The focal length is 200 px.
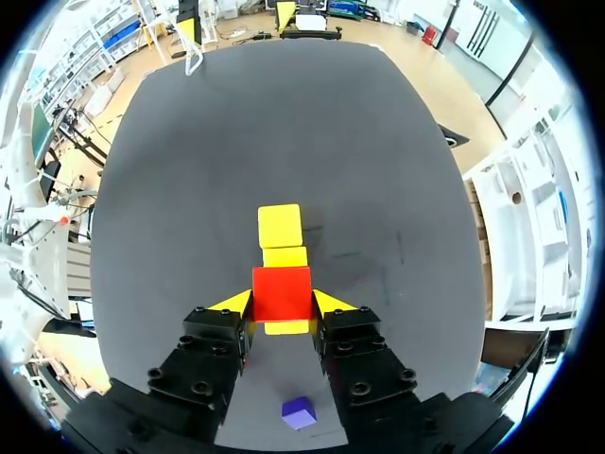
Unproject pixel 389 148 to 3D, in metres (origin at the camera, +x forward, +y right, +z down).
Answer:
(0.263, 0.152, -0.108)

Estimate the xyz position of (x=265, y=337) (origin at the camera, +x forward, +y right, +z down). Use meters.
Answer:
(0.197, -0.028, 0.131)

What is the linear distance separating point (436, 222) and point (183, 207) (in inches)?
13.80

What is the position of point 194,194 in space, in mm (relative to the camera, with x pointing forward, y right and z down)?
(245, -128, -35)

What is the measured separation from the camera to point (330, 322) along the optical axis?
0.076m

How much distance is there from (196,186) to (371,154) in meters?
0.248

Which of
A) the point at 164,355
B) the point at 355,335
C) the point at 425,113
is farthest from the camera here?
the point at 425,113

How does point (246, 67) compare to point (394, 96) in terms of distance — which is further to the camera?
point (246, 67)

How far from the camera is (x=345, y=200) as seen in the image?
24.0 centimetres

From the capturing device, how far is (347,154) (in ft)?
0.849

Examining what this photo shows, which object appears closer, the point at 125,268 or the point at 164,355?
the point at 164,355

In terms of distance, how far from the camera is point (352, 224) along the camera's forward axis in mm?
231

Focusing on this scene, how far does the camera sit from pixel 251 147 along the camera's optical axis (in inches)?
10.36

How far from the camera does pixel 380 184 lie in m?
0.246

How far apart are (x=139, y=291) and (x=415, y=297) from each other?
36.9cm

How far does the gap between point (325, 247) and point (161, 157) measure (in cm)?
28.5

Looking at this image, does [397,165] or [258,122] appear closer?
[397,165]

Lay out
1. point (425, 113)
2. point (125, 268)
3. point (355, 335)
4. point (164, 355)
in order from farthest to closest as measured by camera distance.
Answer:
1. point (425, 113)
2. point (125, 268)
3. point (164, 355)
4. point (355, 335)

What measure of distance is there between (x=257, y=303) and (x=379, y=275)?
0.166 metres

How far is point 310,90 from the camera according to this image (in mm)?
298

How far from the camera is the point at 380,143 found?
26.5cm

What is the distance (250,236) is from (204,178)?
0.106 m

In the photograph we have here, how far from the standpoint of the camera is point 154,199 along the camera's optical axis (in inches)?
9.61
